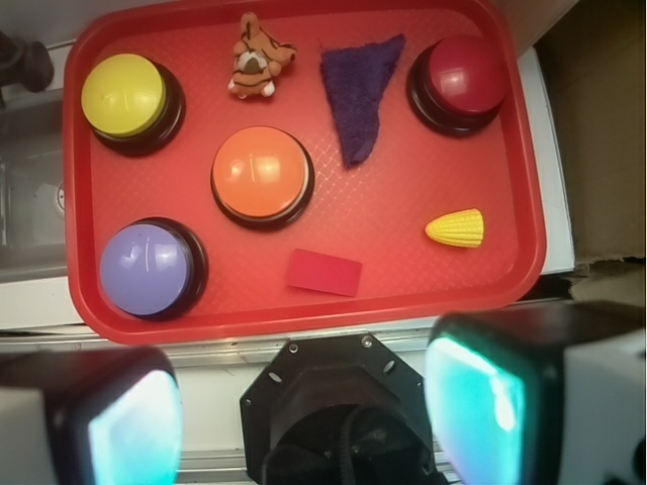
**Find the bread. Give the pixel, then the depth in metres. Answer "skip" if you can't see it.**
skip

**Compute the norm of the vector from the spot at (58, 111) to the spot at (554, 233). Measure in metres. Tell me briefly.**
Around 0.49 meters, point to point.

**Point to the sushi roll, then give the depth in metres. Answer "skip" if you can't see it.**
skip

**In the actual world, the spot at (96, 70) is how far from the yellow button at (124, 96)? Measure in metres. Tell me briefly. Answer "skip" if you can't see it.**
0.04 meters or so.

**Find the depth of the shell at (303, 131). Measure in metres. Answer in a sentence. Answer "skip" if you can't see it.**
skip

